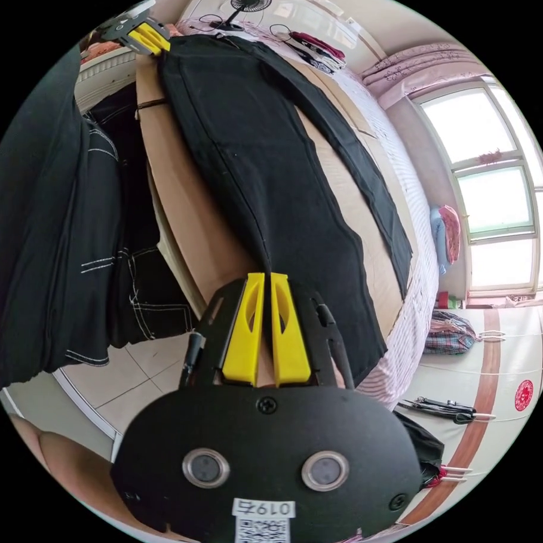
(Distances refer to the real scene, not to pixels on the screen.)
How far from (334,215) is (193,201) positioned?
0.773 ft

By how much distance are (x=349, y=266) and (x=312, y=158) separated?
8.61 inches

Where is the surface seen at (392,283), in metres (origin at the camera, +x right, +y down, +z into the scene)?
(0.379, 0.036, 0.446)

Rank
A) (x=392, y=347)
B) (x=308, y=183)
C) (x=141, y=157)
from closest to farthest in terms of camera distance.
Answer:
1. (x=141, y=157)
2. (x=308, y=183)
3. (x=392, y=347)

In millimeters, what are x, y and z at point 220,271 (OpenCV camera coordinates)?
(-61, 0, 197)

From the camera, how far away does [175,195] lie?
0.176 m

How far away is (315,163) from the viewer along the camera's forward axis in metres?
0.277

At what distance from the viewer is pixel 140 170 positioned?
0.557 ft

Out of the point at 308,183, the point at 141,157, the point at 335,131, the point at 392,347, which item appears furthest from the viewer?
the point at 392,347

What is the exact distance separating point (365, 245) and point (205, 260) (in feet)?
1.164

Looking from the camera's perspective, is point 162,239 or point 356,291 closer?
point 162,239

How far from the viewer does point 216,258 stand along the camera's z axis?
0.196 meters

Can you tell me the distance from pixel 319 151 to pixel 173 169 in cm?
30.0

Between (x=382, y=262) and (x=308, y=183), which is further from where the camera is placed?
(x=382, y=262)

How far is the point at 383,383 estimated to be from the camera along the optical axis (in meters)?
0.502

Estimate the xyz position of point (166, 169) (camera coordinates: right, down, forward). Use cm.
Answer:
(-13.6, -13.3, 16.9)

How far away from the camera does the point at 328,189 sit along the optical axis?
29.1 cm

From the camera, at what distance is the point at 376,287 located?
381 millimetres

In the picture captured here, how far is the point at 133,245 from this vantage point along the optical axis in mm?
180

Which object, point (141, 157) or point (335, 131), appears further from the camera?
point (335, 131)

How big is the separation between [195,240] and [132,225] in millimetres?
105

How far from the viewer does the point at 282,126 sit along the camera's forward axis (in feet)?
0.811

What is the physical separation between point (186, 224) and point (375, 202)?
1.643ft
